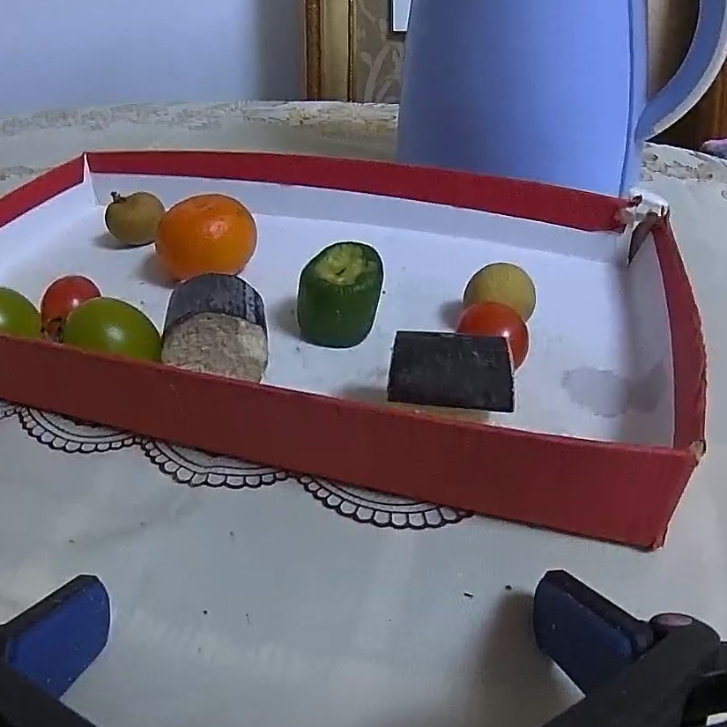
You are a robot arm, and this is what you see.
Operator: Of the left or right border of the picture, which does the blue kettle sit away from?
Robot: left
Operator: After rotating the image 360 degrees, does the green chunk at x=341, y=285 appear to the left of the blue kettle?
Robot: yes
